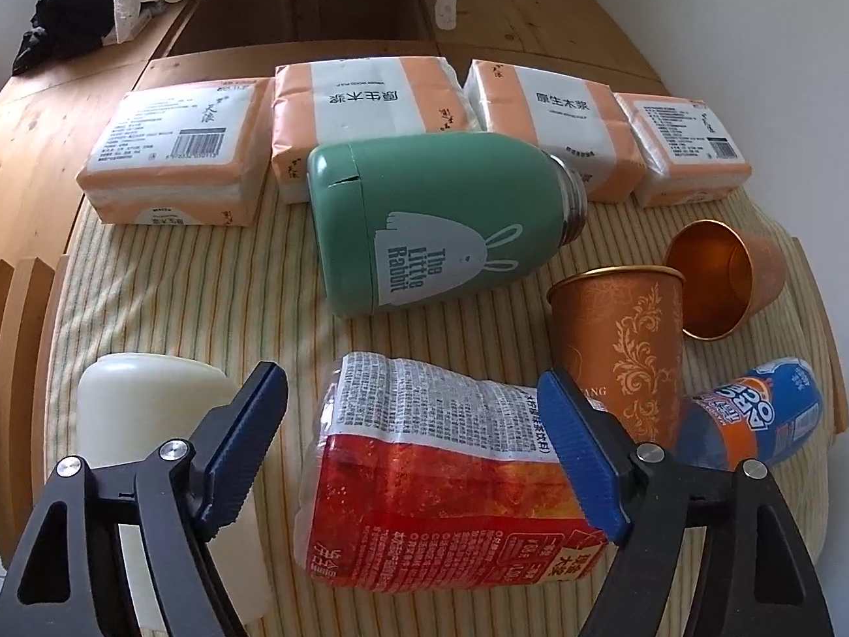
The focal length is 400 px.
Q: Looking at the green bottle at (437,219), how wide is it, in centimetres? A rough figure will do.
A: To fit around the green bottle at (437,219), the fingers should spread 7 centimetres.
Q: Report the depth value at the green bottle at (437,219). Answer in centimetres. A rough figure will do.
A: The distance from the camera to the green bottle at (437,219) is 15 centimetres.
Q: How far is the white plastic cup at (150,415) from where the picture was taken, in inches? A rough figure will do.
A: The white plastic cup at (150,415) lies at roughly 4 inches from the camera.
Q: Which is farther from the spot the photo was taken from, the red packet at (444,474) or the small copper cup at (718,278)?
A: Of the red packet at (444,474) and the small copper cup at (718,278), the more distant from the viewpoint is the small copper cup.
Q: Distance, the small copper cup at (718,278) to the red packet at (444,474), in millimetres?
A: Taking depth into account, the small copper cup at (718,278) and the red packet at (444,474) are 228 millimetres apart.
